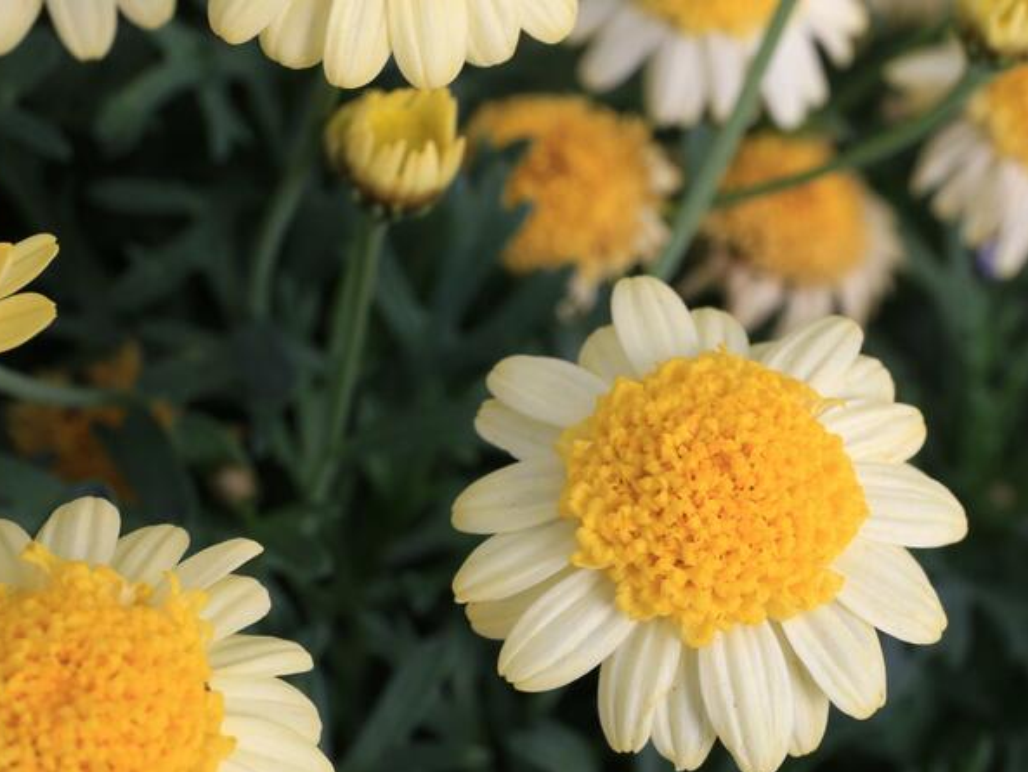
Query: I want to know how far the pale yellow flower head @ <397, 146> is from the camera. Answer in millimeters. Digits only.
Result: 204
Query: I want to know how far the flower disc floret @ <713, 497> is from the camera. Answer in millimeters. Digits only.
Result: 196
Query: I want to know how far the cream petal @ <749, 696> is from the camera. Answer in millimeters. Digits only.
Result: 195
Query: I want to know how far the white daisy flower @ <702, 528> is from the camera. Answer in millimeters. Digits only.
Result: 195
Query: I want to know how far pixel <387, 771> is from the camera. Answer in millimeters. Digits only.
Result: 221
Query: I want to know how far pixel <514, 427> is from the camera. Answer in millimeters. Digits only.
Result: 202
